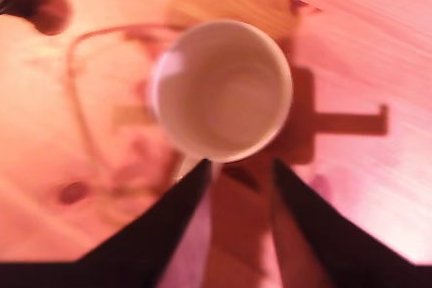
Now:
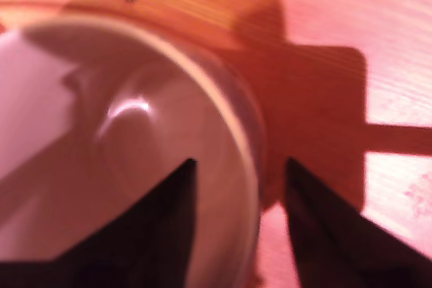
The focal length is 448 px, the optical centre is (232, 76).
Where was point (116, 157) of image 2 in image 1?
[211, 121]
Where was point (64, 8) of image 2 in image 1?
hidden
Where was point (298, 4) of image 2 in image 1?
[319, 50]
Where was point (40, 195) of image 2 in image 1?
[184, 120]
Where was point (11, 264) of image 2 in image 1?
on the gripper
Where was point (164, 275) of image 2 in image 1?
on the gripper
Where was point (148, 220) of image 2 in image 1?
on the gripper
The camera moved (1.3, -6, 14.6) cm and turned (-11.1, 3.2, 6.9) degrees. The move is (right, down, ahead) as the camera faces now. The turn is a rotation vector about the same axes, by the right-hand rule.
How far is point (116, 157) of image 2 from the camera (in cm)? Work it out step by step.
Same point in image 1: (211, 121)
Lens distortion: small
Corrected for the turn = (211, 121) rotated by (11.1, -3.2, -6.9) degrees = (186, 38)
Disparity in y = 38 - 157 = -119 px
Pixels from centre = 38 - 76 = -38 px
Depth = (focal length * move down - pixels from centre * move ahead) / disparity = (448 * (-6) - (-38) * 14.6) / (-119) = (-2688 - (-554.8)) / (-119) = -2133.2 / (-119) = 17.9 cm
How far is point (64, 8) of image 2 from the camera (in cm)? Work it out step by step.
Same point in image 1: hidden, so can't triangulate
Estimated depth: about 18.6 cm
